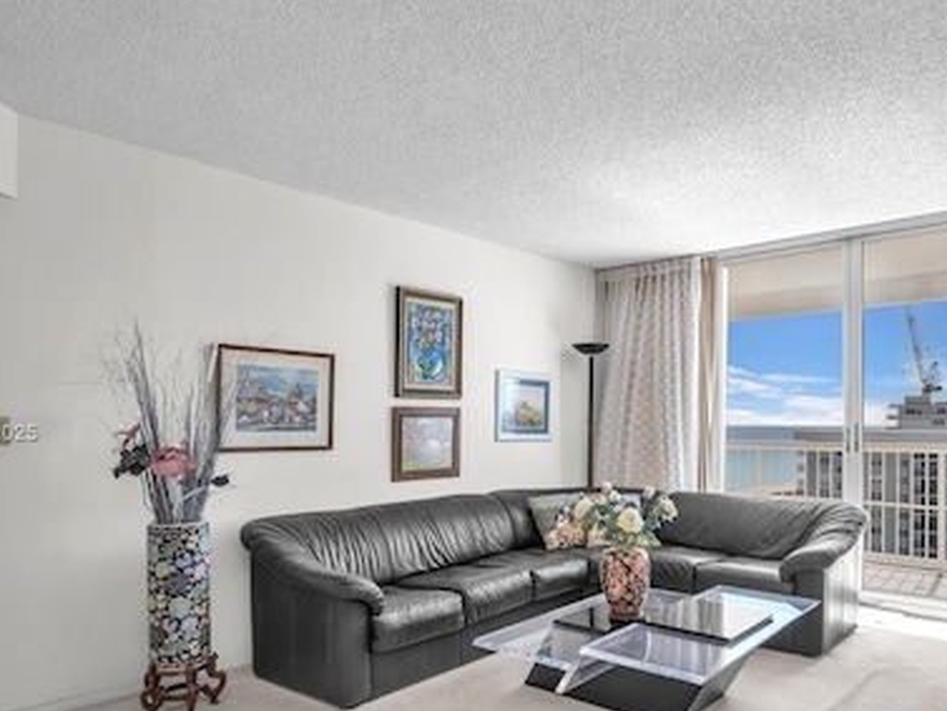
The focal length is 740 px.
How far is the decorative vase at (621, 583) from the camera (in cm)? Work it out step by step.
Endpoints: (624, 547), (624, 621)
Real size ≈ 35.2 cm
Size in pixels = 621 - 547 = 74 px
Depth = focal length * real size / size in pixels = 740 * 35.2 / 74 = 352.0 cm
